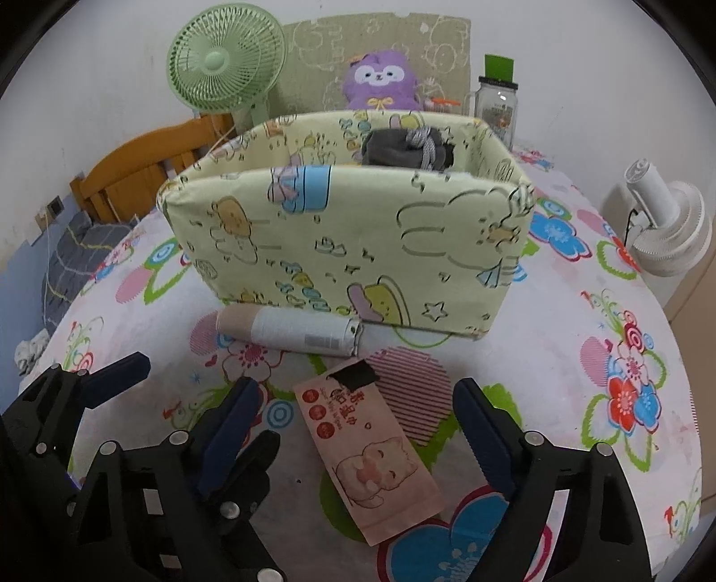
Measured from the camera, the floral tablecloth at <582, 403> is 0.115 m away.
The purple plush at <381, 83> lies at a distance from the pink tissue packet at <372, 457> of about 0.518 m.
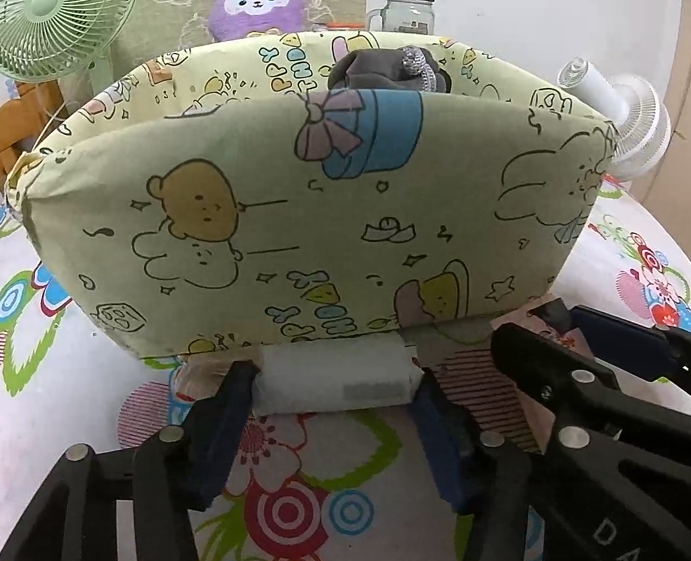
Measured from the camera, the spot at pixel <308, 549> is 0.083 m away.
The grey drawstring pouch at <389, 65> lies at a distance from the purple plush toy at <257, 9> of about 0.362 m.
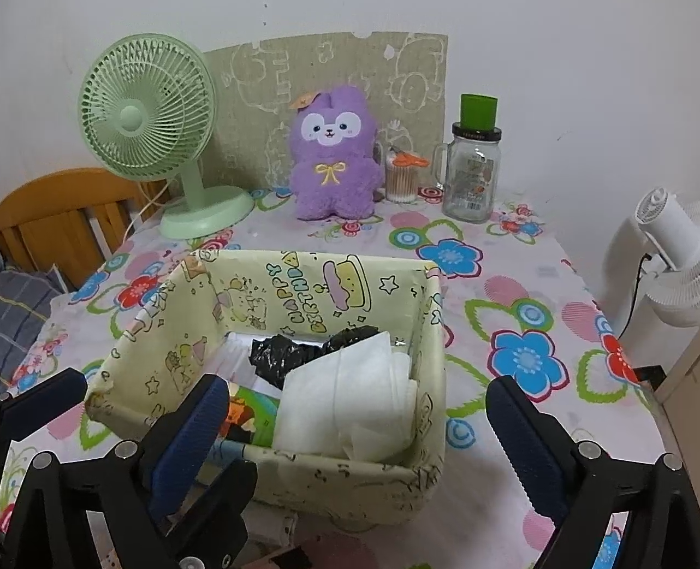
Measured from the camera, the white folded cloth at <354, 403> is 0.161 m away.
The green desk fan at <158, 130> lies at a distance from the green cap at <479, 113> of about 0.413 m.
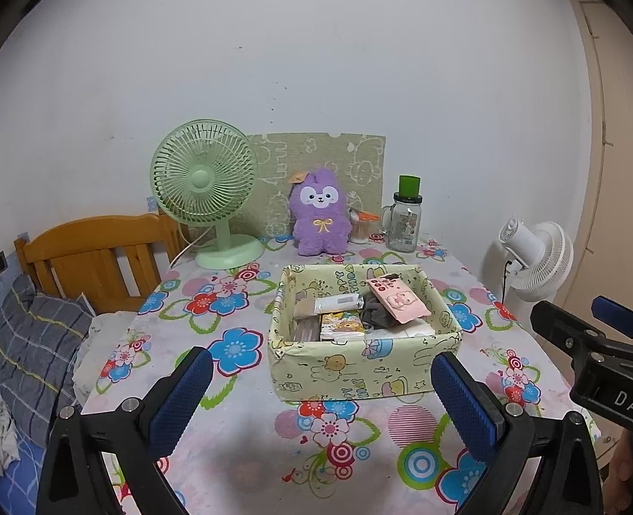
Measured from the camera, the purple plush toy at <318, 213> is 0.596 m away.
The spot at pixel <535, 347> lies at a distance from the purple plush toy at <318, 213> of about 0.523 m.
